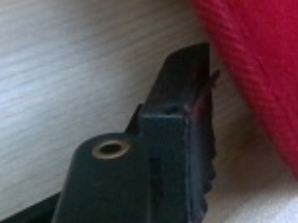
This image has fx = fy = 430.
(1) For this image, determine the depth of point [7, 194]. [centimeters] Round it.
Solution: 13
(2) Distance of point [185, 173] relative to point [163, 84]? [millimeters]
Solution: 18
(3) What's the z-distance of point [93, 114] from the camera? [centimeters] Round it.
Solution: 14
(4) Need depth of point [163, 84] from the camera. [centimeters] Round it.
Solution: 8
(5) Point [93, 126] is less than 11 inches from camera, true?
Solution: Yes.
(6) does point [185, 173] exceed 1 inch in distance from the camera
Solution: Yes.
